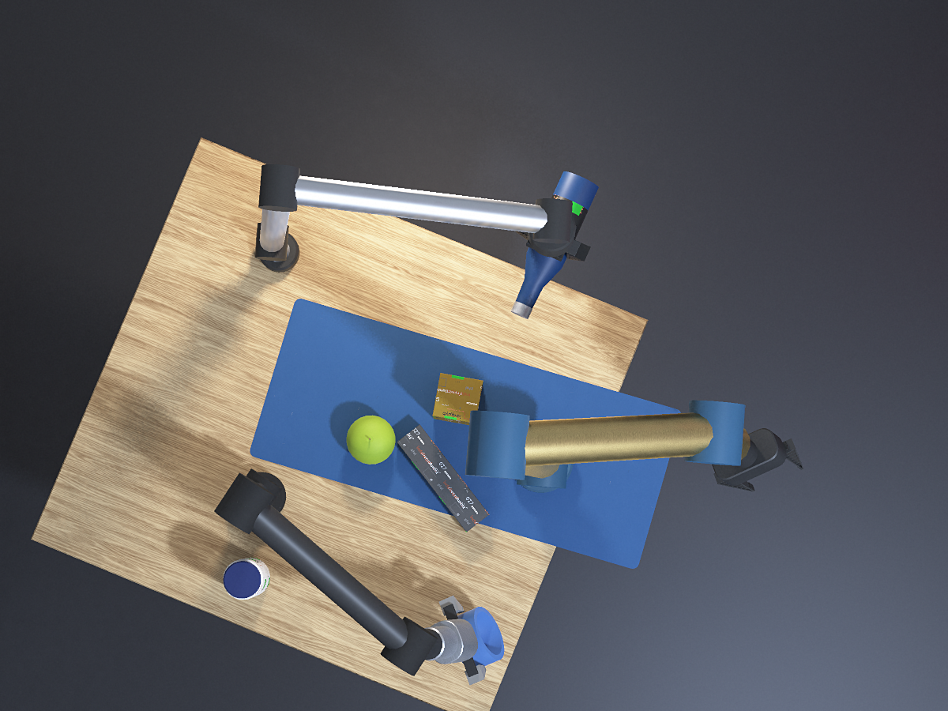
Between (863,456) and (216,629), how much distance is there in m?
1.371

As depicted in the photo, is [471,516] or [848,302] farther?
[848,302]

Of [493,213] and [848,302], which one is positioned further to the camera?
[848,302]

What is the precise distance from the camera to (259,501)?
3.200m

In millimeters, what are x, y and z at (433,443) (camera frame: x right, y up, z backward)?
(-68, -148, -3679)

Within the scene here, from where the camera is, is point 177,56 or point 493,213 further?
point 177,56

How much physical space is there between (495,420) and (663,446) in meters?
0.282

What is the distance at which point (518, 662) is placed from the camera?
4467mm

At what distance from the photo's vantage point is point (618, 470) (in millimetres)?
3713

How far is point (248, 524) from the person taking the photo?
320.3cm

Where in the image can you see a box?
(442, 478)

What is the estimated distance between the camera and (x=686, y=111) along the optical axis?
14.916 feet

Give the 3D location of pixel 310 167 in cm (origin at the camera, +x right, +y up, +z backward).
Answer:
(-34.0, 39.0, -453.7)

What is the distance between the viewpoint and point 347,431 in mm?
3671

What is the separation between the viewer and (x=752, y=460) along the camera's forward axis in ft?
10.731

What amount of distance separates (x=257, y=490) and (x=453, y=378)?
20.25 inches

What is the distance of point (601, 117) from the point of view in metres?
4.545

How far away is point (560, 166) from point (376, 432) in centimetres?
109.1
